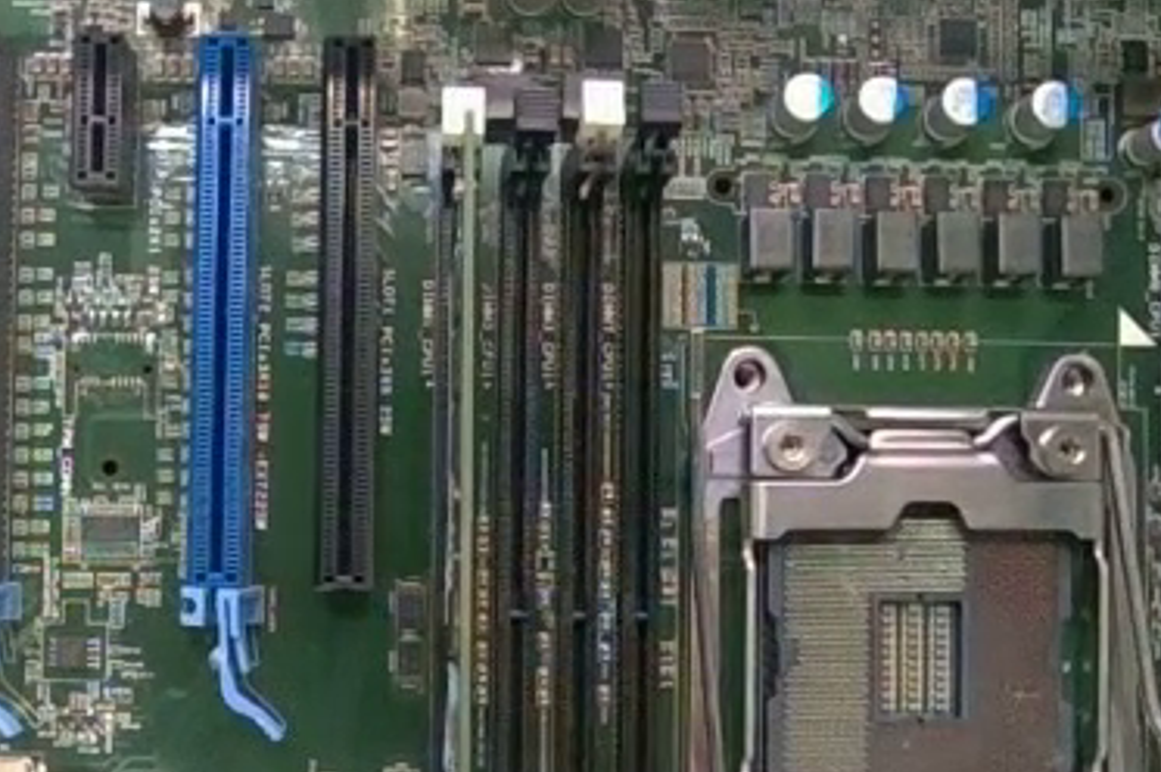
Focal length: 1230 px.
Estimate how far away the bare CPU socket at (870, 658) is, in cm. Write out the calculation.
Physical span ~ 7.6 cm
Endpoints: (689, 658), (1140, 658)
Span in pixels = 1140 - 689 = 451 px
Depth = focal length * physical span / span in pixels = 1230 * 7.6 / 451 = 20.7 cm
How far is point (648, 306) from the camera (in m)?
0.205
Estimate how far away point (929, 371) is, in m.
0.206
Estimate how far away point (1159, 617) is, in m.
0.206
